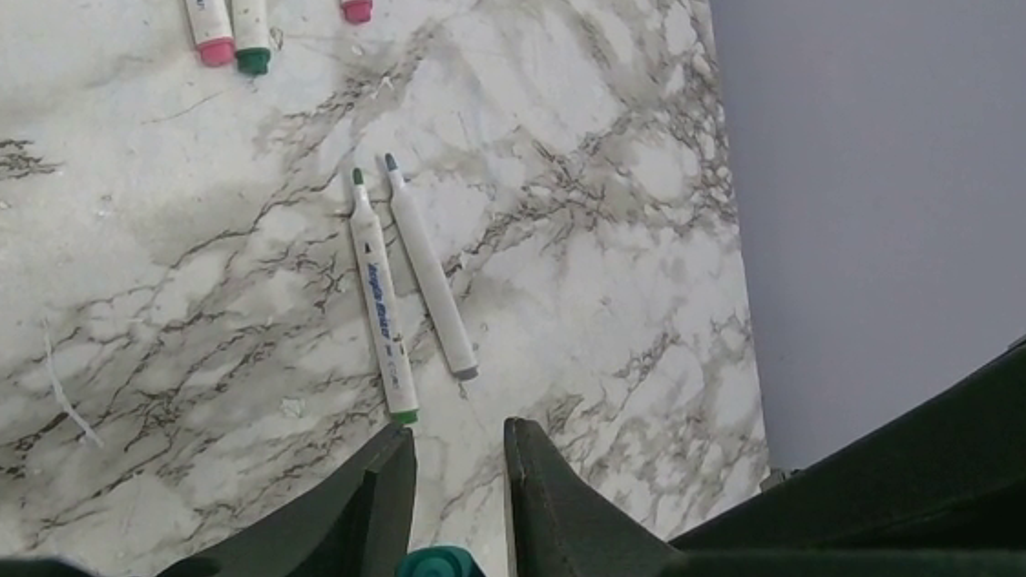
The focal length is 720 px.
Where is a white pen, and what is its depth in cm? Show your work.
Position in the image: (431, 276)
Endpoints: (386, 155), (468, 378)
Size in pixels = √((468 − 386)² + (378 − 155)²) = 238 px
True size ≈ 11.1 cm
Distance = focal length × true size ÷ size in pixels = 720 × 11.1 ÷ 238 = 33.6 cm
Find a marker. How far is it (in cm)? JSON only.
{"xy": [366, 225], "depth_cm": 30.1}
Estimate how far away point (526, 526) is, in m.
0.093
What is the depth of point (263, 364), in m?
0.272
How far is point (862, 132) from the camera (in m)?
0.597
